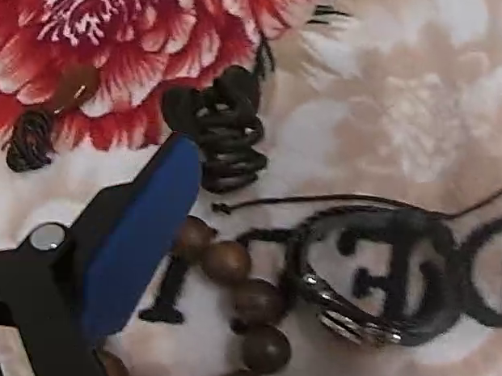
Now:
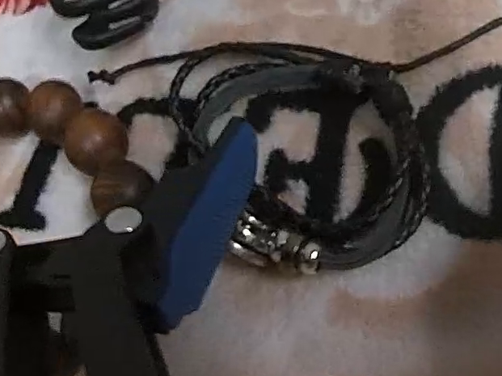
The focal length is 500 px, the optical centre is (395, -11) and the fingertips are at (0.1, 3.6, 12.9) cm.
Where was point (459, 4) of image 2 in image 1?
[488, 170]
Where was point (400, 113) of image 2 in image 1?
[448, 246]
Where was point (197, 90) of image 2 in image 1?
[298, 223]
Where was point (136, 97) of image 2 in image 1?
[250, 226]
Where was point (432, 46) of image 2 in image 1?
[469, 202]
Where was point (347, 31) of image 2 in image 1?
[408, 187]
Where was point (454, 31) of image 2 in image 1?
[484, 190]
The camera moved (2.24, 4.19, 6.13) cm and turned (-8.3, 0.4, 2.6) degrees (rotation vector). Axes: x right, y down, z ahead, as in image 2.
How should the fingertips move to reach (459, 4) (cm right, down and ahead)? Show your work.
Same point in image 1: (488, 170)
Lens distortion: too large to triangulate
Estimated depth ≈ 15.7 cm
Right of the camera = (x − centre x) × depth ÷ focal length = (459 − 395) × 15.7 ÷ 500 = 2.0 cm
Down from the camera = (y − centre y) × depth ÷ focal length = (4 − (-11)) × 15.7 ÷ 500 = 0.5 cm
From the fingertips = (right, down, depth) − fingertips = (2.0, 0.5, 15.7) − (0.1, 3.6, 12.9) = (1.9, -3.1, 2.8) cm
Would the fingertips close on that exact spot? no
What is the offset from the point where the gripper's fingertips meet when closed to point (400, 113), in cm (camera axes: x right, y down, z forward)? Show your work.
Same point in image 1: (448, 246)
Lens distortion: too large to triangulate
Estimated depth ≈ 13.0 cm
Right of the camera = (x − centre x) × depth ÷ focal length = (400 − 395) × 13.0 ÷ 500 = 0.1 cm
Down from the camera = (y − centre y) × depth ÷ focal length = (113 − (-11)) × 13.0 ÷ 500 = 3.2 cm
From the fingertips = (right, down, depth) − fingertips = (0.1, 3.2, 13.0) − (0.1, 3.6, 12.9) = (0.0, -0.4, 0.1) cm
Would the fingertips close on that exact spot? yes
